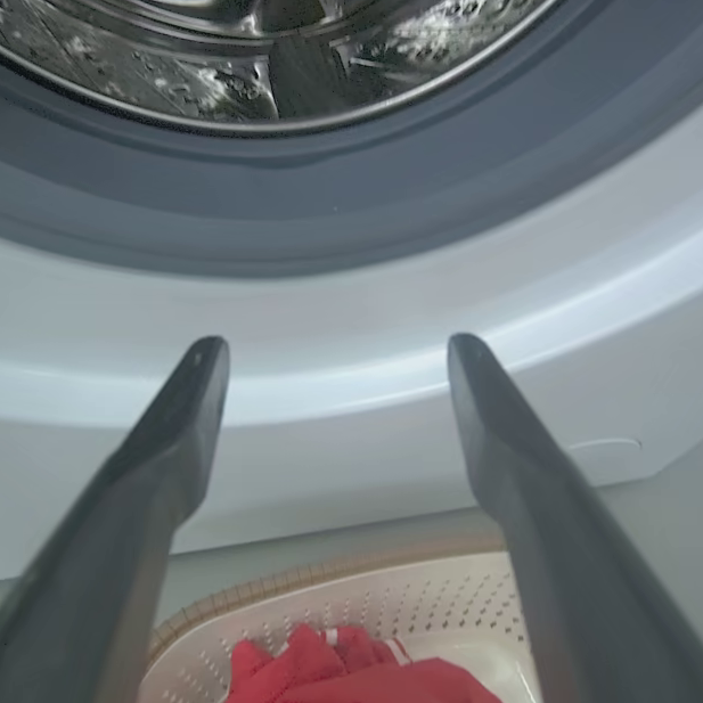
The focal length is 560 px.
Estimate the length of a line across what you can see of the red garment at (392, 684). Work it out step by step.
Real size ≈ 15.2 cm
Edge pixels: (231, 684), (480, 684)
Apparent size = 480 - 231 = 249 px
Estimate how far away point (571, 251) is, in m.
0.24
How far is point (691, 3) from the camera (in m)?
0.17
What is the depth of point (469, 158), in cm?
21.4
